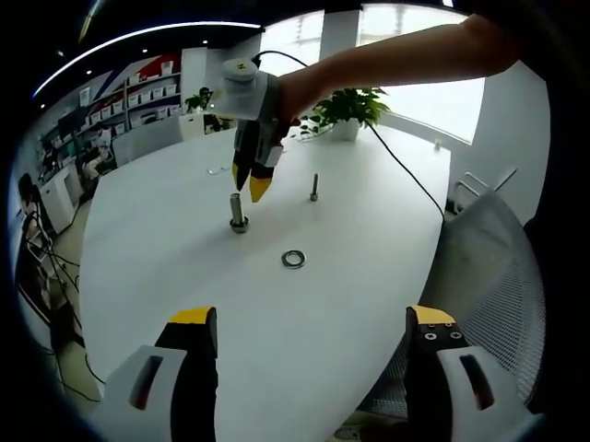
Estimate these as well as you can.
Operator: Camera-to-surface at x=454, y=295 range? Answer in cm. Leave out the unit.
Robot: 22.9
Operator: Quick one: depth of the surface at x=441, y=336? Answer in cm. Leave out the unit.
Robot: 6.6
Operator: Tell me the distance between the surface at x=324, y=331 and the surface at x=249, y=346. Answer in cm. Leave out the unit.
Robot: 8.7
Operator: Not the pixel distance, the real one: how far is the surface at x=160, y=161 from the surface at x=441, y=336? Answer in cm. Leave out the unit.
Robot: 91.3
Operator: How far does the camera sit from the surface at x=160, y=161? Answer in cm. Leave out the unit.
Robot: 60.7
